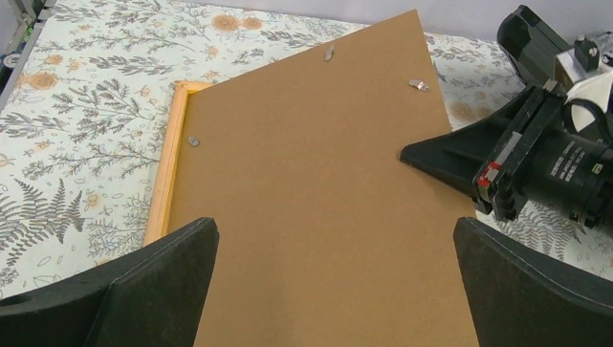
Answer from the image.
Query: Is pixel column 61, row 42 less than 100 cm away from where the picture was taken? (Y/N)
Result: Y
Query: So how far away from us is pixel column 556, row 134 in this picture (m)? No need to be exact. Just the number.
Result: 0.28
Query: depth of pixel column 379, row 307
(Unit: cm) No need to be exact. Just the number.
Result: 29
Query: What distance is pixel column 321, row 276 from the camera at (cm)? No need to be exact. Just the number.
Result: 32
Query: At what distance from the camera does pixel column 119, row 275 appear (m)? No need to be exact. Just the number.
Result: 0.09
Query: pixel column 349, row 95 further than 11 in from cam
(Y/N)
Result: Y
